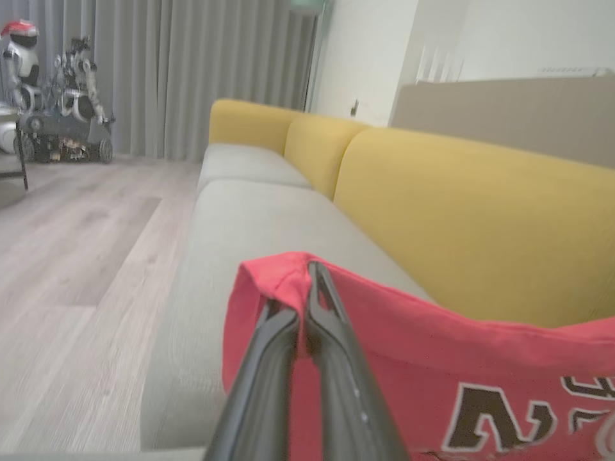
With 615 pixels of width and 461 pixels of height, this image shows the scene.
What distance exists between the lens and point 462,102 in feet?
3.85

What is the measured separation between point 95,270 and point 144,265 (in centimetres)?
17.6

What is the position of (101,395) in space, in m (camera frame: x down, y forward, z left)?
(0.385, 0.688, 0.481)

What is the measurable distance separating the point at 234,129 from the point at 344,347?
274.3 cm

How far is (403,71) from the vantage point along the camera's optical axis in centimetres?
161.2

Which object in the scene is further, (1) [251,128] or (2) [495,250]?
(1) [251,128]

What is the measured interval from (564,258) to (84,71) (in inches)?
129.73

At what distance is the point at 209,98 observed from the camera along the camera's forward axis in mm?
3218

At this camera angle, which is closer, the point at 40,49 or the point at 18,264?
the point at 18,264

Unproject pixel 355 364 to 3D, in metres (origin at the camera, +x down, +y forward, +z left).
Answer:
(0.029, 0.066, -0.010)

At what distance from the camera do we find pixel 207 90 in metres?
3.19

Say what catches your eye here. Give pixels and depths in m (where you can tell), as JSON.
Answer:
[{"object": "yellow backrest", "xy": [499, 225], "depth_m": 0.616}, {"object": "printed numerals", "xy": [499, 415]}, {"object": "red jersey", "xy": [435, 346]}]

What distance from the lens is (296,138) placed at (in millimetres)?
2254

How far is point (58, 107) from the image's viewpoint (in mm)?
2562

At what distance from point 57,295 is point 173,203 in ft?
3.71

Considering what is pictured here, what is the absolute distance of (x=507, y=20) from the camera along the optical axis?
4.442 ft

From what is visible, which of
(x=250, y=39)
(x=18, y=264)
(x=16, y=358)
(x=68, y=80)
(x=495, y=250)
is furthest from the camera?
(x=250, y=39)

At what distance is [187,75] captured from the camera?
10.155 feet
